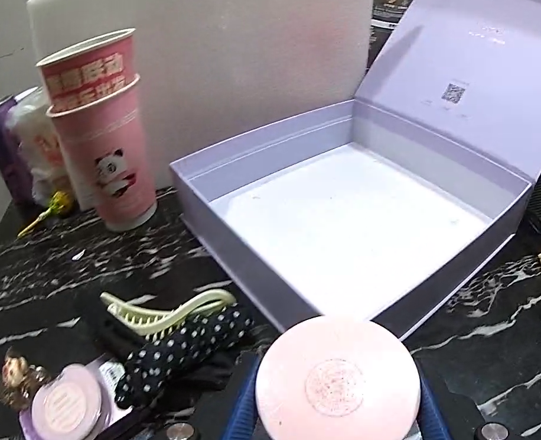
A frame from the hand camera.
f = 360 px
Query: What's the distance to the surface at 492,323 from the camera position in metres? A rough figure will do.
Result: About 0.21 meters.
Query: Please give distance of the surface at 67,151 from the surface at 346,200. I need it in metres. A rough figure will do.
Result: That's roughly 0.26 meters.
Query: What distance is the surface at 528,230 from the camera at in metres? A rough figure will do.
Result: It's 0.28 meters away.
